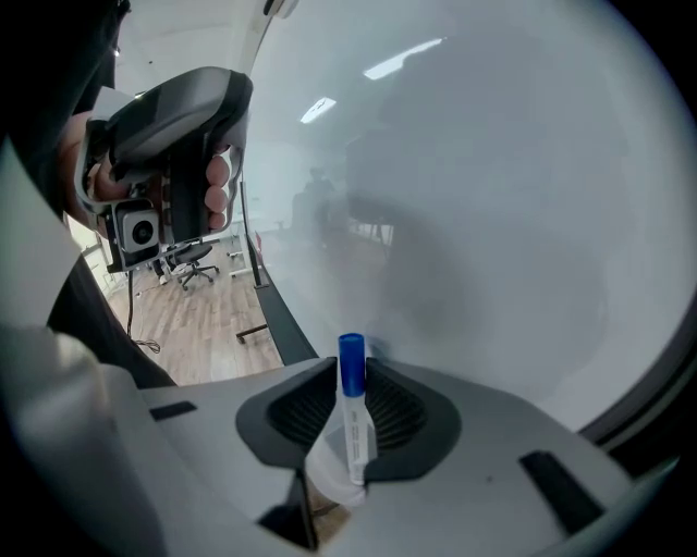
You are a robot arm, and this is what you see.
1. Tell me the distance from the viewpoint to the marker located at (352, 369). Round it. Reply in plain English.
The distance from the camera to the marker located at (352, 369) is 0.10 m.
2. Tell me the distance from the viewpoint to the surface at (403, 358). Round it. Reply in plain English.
The distance from the camera to the surface at (403, 358) is 0.10 m.
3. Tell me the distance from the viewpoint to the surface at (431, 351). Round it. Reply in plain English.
The distance from the camera to the surface at (431, 351) is 0.08 m.
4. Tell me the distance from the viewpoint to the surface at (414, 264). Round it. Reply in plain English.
The distance from the camera to the surface at (414, 264) is 0.08 m.
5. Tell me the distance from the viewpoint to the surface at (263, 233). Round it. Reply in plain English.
The distance from the camera to the surface at (263, 233) is 0.40 m.
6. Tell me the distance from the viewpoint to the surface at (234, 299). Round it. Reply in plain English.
The distance from the camera to the surface at (234, 299) is 1.65 m.
